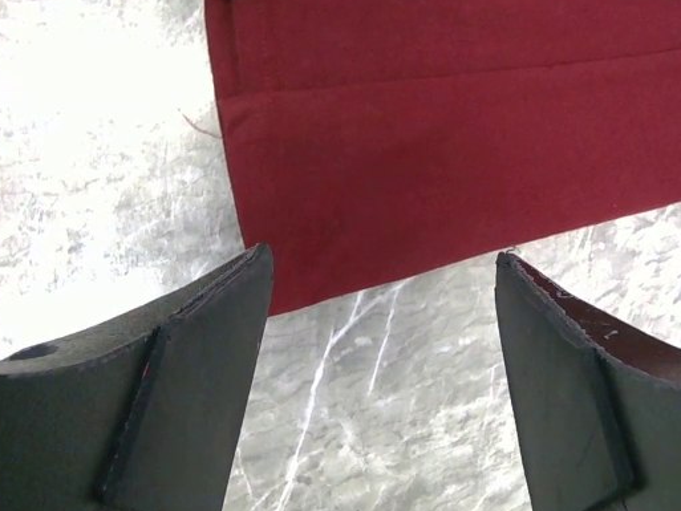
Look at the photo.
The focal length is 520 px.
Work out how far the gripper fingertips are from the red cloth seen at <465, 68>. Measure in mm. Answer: 153 mm
